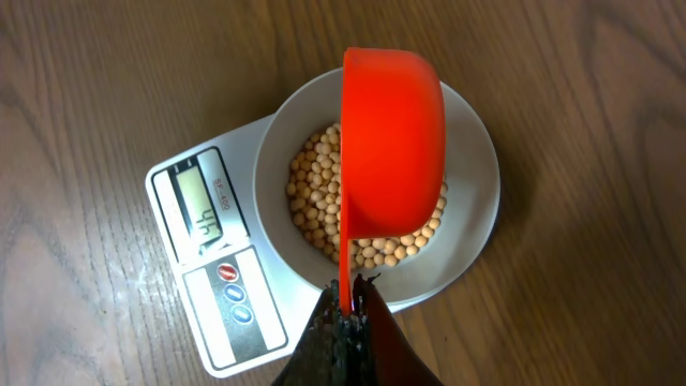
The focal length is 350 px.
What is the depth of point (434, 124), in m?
0.098
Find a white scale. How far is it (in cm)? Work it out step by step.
Pixel: (249, 300)
Opposite edges: (205, 142), (274, 358)
Span in the image = sqrt((274 - 205)^2 + (358 - 142)^2) = 227 px
Real span: about 15.0 cm
Depth = focal length * real span / span in the image = 350 * 15.0 / 227 = 23.1 cm
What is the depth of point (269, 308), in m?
0.225
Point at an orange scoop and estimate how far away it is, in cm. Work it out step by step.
Pixel: (391, 108)
Opposite edges: (341, 181), (441, 182)
Span in the image = sqrt((441 - 341)^2 + (182 - 181)^2) = 100 px
Real span: about 2.9 cm
Depth = focal length * real span / span in the image = 350 * 2.9 / 100 = 10.2 cm
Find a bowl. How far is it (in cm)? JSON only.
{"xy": [408, 282], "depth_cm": 17.5}
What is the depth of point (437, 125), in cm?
9.8
